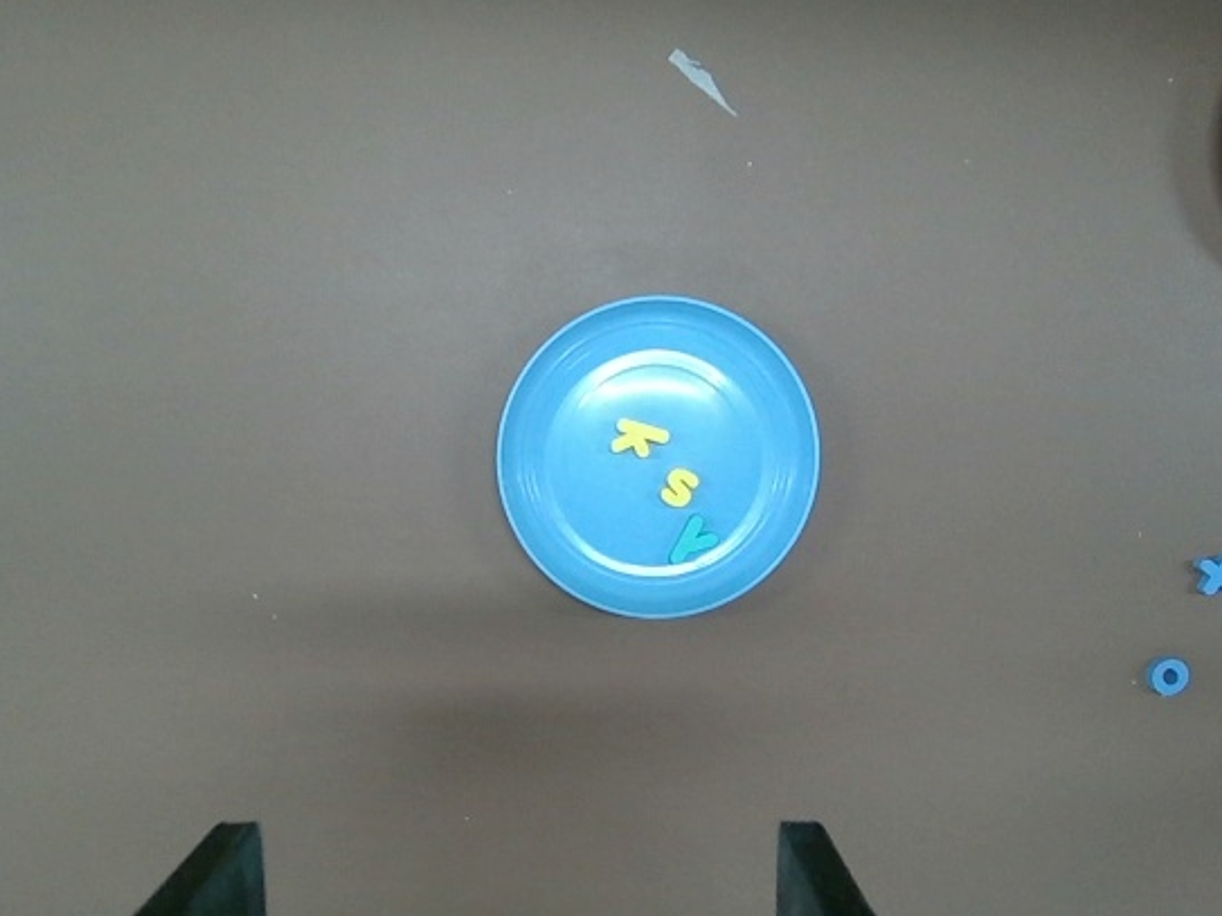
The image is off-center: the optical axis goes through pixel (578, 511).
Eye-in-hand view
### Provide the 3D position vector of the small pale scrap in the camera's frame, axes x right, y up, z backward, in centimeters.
7.4, 27.0, -53.7

